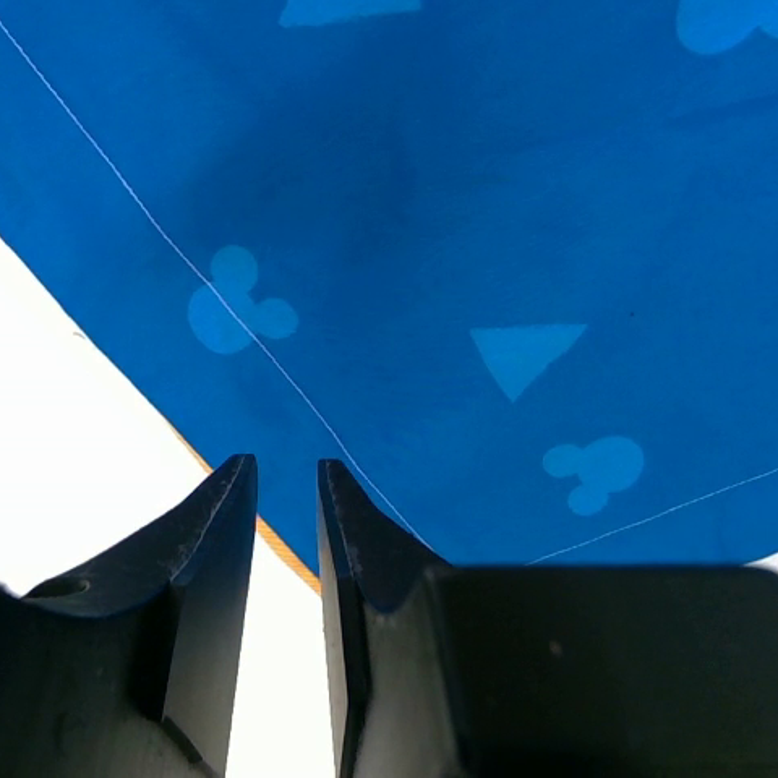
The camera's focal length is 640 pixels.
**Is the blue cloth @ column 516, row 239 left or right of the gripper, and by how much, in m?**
right by 0.066

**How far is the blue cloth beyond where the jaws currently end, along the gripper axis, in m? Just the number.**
0.072

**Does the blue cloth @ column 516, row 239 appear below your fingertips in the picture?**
no

